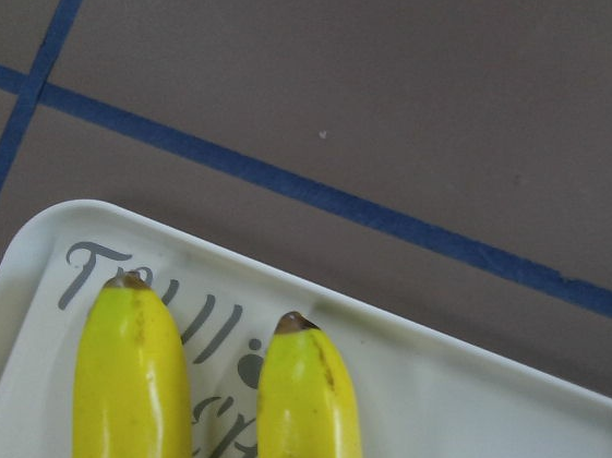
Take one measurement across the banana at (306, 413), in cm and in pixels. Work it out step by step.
Actual size ≈ 3.4 cm
Endpoints: (256, 417), (356, 410)
Apparent size = √((356 - 256)² + (417 - 410)²) = 100 px
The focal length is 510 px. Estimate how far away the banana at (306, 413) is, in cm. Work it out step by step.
Depth = focal length × actual size / apparent size = 510 × 3.4 / 100 = 17.3 cm
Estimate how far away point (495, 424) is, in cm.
19.0
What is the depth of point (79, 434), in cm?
17.3
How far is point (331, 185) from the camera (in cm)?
20.5
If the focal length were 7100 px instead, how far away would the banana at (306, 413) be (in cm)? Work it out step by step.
Depth = focal length × actual size / apparent size = 7100 × 3.4 / 100 = 241.4 cm
